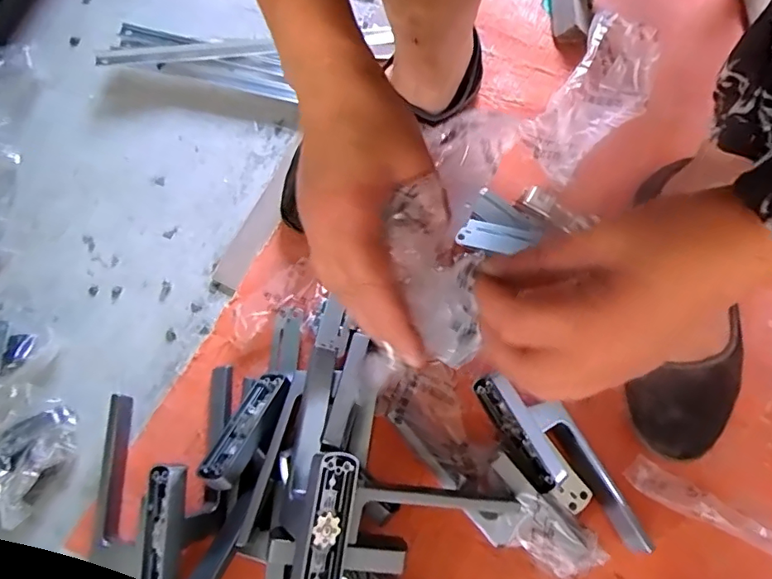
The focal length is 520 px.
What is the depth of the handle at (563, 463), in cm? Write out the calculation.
Opposite edges: (475, 382), (653, 549)
Physical size ≈ 19.7 cm
Size in pixels = √((653 − 475)² + (549 − 382)²) = 244 px
Distance = focal length × physical size ÷ size in pixels = 520 × 19.7 ÷ 244 = 42.0 cm
